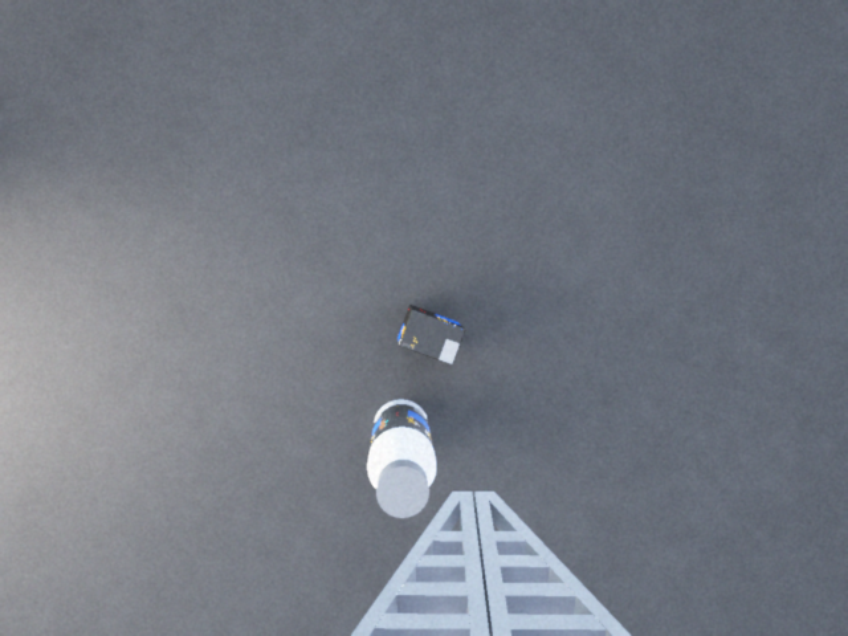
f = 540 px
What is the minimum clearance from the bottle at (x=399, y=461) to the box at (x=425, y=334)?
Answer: ~47 mm
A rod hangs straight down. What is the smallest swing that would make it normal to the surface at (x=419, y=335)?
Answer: ~0 deg
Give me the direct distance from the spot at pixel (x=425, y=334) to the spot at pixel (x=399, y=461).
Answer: ~91 mm
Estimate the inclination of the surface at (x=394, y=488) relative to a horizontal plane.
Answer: ~0 deg
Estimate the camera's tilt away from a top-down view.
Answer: ~5 deg
